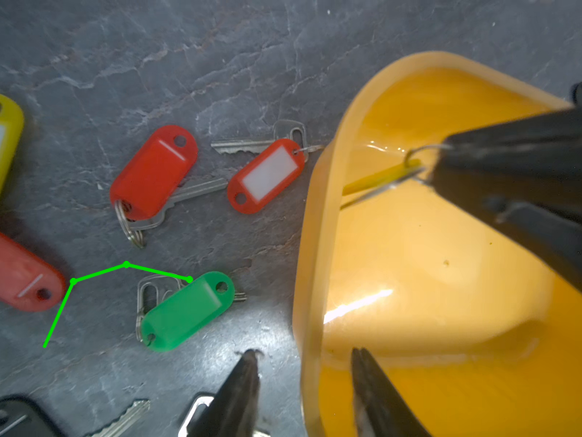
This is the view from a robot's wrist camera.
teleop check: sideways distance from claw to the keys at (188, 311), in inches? 2.4 inches left
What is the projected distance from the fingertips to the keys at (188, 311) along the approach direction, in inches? ~1.2 inches
